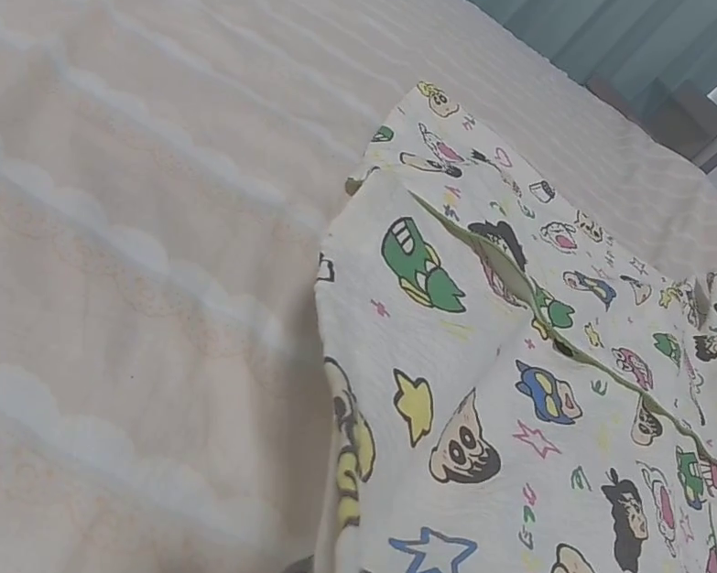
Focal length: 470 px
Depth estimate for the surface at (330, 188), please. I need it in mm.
The depth is 269 millimetres.

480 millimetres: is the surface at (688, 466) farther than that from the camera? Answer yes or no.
no

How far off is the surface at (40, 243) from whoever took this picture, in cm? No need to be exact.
It's about 16 centimetres away.

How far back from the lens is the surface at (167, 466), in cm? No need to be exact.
I'd estimate 13 centimetres.

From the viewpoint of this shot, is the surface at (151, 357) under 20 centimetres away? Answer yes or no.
yes

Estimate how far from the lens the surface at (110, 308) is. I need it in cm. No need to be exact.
It's about 16 centimetres away.

